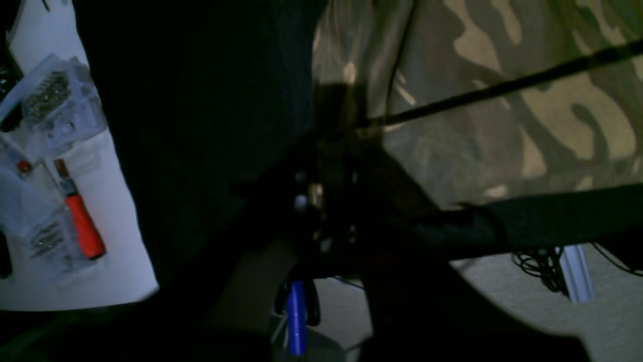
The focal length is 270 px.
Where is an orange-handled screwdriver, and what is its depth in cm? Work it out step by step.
Pixel: (92, 247)
Endpoints: (56, 159), (97, 258)
Apparent size = sqrt((97 - 56)^2 + (258 - 159)^2) = 107 px
Physical size ≈ 14.5 cm
Depth = focal length * physical size / apparent size = 270 * 14.5 / 107 = 36.6 cm
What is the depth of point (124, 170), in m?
0.309
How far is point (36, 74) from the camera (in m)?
0.309
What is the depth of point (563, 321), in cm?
81.4
